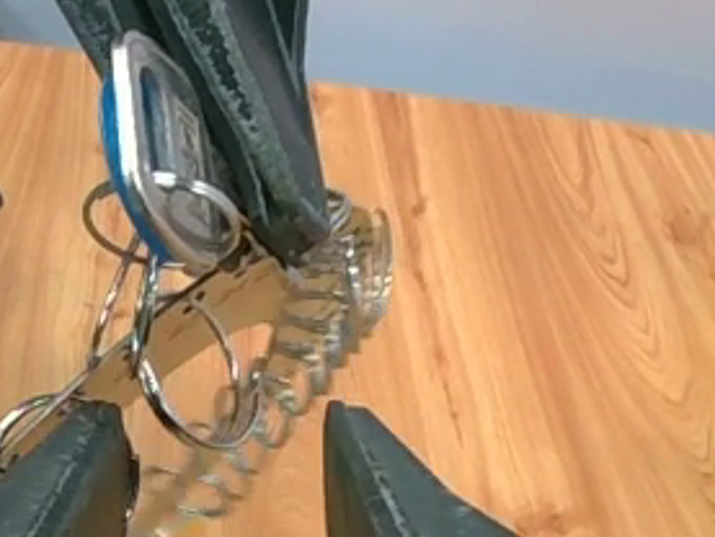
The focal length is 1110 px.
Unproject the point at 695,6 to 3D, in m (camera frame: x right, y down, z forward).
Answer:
(0.224, -0.176, 0.777)

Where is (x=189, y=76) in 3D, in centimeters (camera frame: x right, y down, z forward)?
(-2.1, -2.3, 13.4)

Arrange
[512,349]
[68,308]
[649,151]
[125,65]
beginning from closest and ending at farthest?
[125,65]
[68,308]
[512,349]
[649,151]

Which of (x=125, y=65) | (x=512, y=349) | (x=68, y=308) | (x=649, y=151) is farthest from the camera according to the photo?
(x=649, y=151)

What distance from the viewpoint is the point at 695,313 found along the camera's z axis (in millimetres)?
648

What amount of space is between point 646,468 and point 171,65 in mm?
474

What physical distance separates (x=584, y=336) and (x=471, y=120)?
0.186 metres

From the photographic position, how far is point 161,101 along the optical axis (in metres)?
0.120

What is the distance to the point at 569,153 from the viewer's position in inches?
28.73

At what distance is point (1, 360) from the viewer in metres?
0.493

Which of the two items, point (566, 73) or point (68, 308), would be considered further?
point (566, 73)

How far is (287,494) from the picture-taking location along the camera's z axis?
0.484 meters

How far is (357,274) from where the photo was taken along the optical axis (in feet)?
0.488

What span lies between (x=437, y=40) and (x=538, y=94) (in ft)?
0.298

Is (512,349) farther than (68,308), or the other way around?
(512,349)

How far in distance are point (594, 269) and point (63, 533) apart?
57.7cm

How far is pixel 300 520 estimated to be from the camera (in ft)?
1.564

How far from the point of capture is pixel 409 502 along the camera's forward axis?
0.108 meters

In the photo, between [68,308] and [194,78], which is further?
[68,308]

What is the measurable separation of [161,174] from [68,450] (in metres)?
0.033

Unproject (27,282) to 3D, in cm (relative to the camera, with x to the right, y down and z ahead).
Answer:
(-16.3, 0.7, 53.1)

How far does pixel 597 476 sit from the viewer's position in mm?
541

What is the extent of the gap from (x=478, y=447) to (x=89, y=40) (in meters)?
0.424
